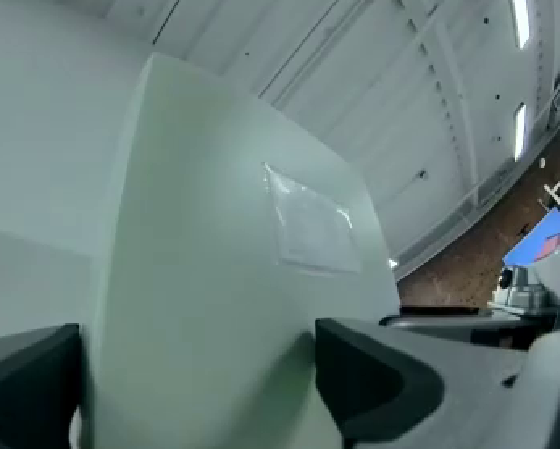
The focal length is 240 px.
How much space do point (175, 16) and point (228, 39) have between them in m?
0.322

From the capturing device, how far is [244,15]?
1076 mm

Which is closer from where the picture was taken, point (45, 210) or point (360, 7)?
point (45, 210)

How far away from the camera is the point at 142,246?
0.294 ft

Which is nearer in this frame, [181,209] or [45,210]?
[181,209]

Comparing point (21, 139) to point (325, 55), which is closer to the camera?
point (21, 139)

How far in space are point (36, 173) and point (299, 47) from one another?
63.08 inches

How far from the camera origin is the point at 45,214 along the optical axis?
19.8 centimetres

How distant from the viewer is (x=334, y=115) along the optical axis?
1.867m

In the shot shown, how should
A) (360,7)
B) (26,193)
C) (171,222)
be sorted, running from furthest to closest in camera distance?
(360,7)
(26,193)
(171,222)

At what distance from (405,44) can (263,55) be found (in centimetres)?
118.4

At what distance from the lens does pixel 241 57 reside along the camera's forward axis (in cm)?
124.9

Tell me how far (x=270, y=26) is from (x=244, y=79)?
352 millimetres

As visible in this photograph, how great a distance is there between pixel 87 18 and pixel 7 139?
1.000 metres

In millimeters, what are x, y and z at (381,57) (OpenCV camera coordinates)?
(820, -1198, 1622)

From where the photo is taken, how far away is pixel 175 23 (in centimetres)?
95.6

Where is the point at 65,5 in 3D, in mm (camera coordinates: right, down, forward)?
(-864, -997, 555)

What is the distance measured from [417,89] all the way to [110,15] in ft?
7.819

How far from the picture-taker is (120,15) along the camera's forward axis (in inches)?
31.07

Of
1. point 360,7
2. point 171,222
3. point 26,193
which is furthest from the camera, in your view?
point 360,7

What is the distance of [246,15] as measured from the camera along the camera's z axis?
1080mm

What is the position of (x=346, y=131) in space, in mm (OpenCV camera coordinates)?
(581, -768, 2041)

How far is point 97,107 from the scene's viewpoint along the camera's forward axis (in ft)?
1.205
